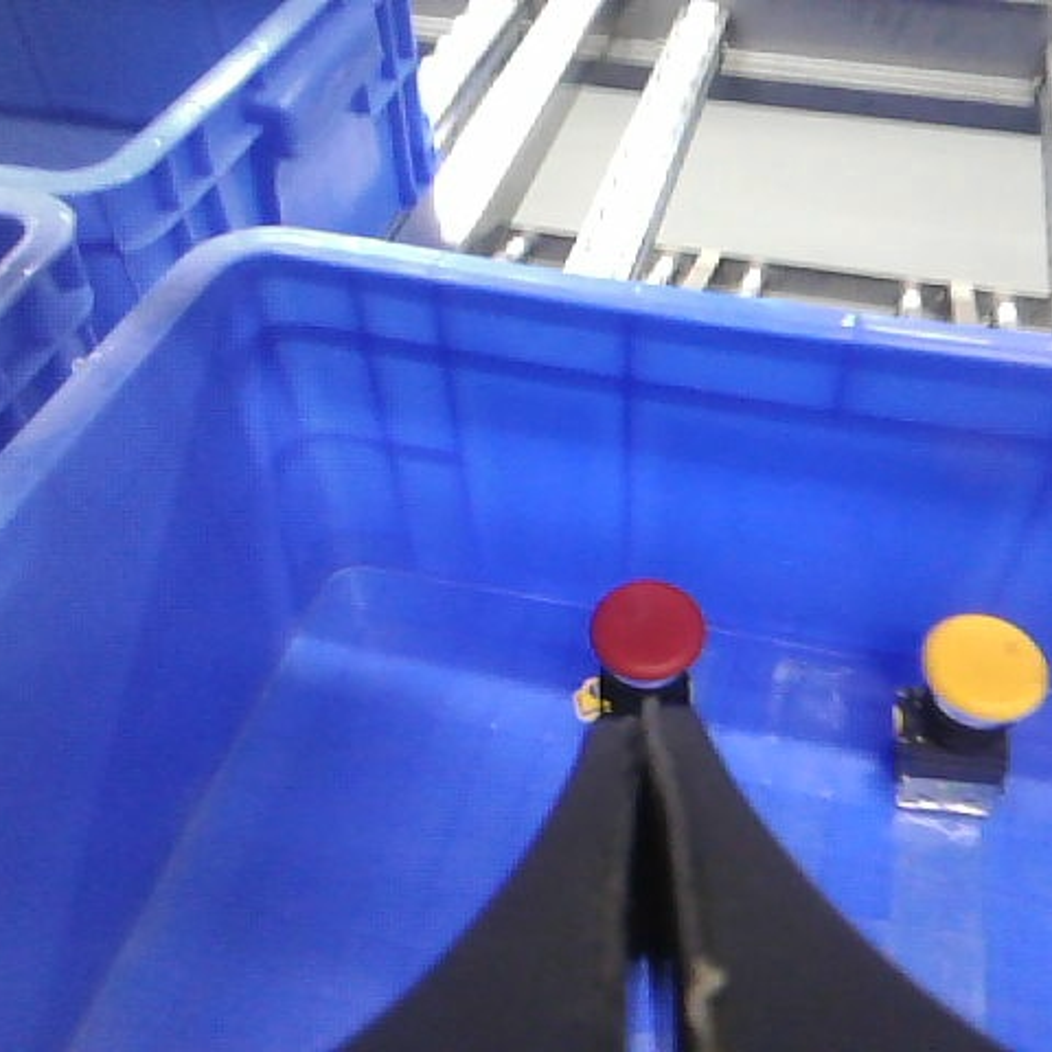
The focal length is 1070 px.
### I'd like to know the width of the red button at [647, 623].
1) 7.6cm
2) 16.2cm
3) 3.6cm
3) 3.6cm

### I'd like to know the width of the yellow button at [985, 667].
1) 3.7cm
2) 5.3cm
1) 3.7cm

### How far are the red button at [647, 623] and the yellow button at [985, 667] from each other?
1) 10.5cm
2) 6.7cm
1) 10.5cm

